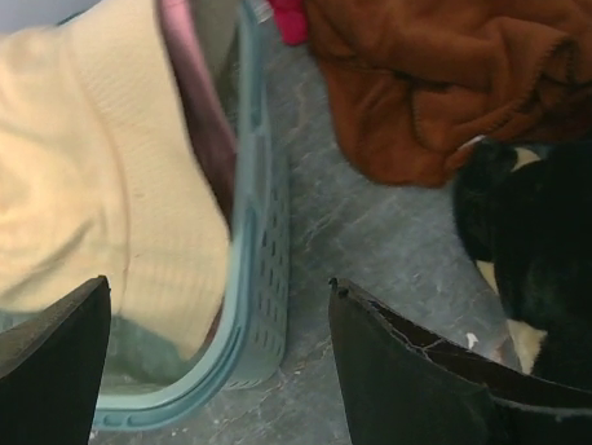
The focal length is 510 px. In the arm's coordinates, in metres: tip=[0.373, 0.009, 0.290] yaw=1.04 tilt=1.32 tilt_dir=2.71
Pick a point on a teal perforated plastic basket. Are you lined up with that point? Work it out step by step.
Teal perforated plastic basket: at (137, 356)
Going straight down, the gripper lands at: (360, 393)
Error right in the image ~ -0.193 m
Error up in the image ~ 0.041 m
Image right, in the arm's axes = (cos(yaw), sin(yaw)) = (cos(1.04), sin(1.04)) = (0.506, 0.862)
Image up, in the arm's axes = (-sin(yaw), cos(yaw)) = (-0.862, 0.506)
Move = error right * image right + error up * image up = -0.193 * (0.506, 0.862) + 0.041 * (-0.862, 0.506) = (-0.133, -0.146) m
New position = tip + move = (0.373, 0.009) + (-0.133, -0.146) = (0.240, -0.137) m
Length of the move = sqrt((-0.133)**2 + (-0.146)**2) = 0.197 m
Lined up (within 0.02 m)? 0.197 >= 0.02, so no
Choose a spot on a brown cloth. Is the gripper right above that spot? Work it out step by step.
Brown cloth: at (450, 35)
Going straight down, the gripper lands at: (360, 393)
Error right in the image ~ 0.108 m
Error up in the image ~ 0.249 m
Image right, in the arm's axes = (cos(yaw), sin(yaw)) = (cos(1.04), sin(1.04)) = (0.506, 0.862)
Image up, in the arm's axes = (-sin(yaw), cos(yaw)) = (-0.862, 0.506)
Move = error right * image right + error up * image up = 0.108 * (0.506, 0.862) + 0.249 * (-0.862, 0.506) = (-0.160, 0.219) m
New position = tip + move = (0.373, 0.009) + (-0.160, 0.219) = (0.213, 0.228) m
Length of the move = sqrt((-0.160)**2 + 0.219**2) = 0.271 m
Lined up (within 0.02 m)? 0.271 >= 0.02, so no
